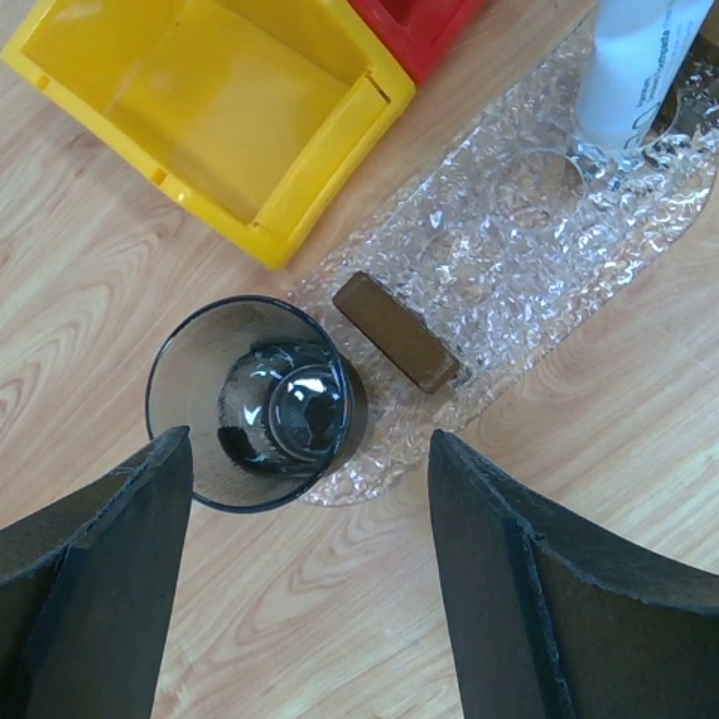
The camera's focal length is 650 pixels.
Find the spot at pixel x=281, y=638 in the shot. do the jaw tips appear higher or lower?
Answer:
higher
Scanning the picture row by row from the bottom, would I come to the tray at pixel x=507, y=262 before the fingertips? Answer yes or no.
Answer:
no
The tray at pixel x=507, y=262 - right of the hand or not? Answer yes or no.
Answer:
yes
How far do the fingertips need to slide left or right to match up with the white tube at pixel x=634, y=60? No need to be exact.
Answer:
0.11 m to the right
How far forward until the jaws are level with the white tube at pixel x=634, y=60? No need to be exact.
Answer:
0.13 m
